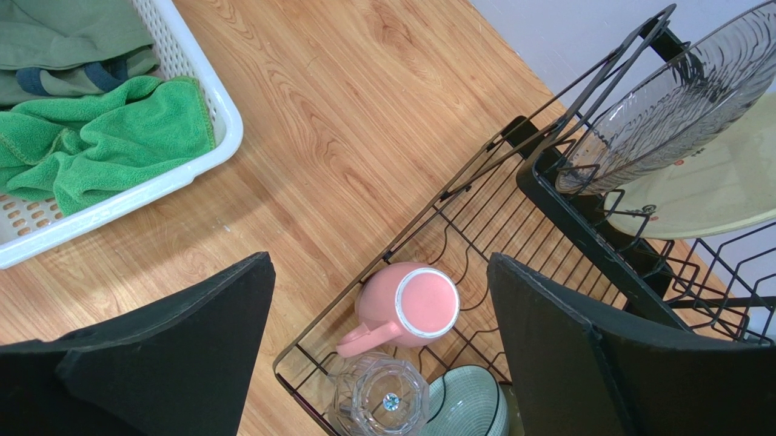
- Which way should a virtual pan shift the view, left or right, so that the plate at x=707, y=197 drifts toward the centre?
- right
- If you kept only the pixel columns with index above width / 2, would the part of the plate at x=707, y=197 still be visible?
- yes
